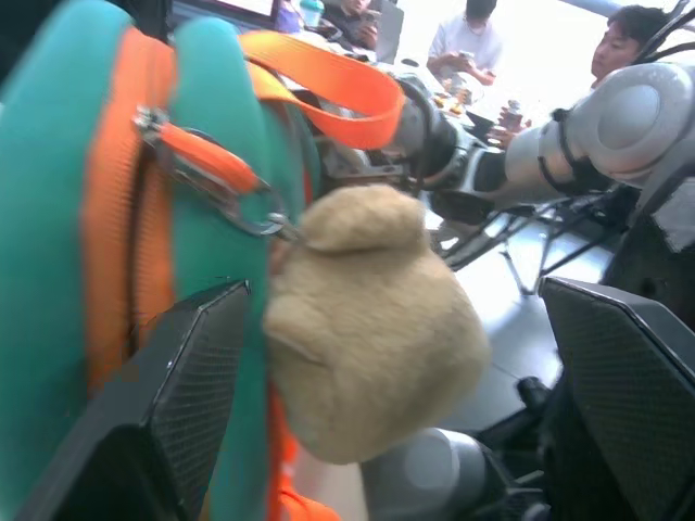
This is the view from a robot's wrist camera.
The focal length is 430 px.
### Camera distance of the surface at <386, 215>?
Approx. 11.4 cm

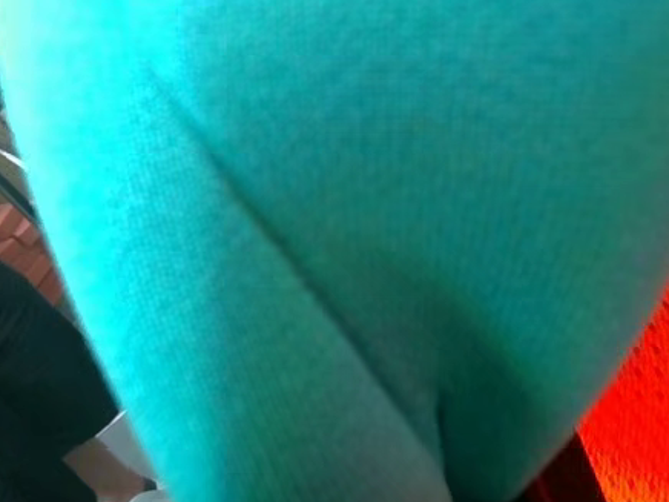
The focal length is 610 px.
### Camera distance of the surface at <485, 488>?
Approx. 6.4 cm

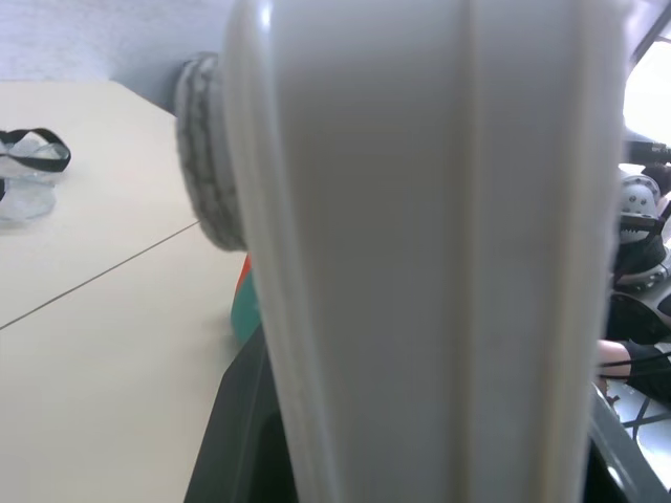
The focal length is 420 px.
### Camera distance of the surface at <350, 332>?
Approx. 6.0 cm

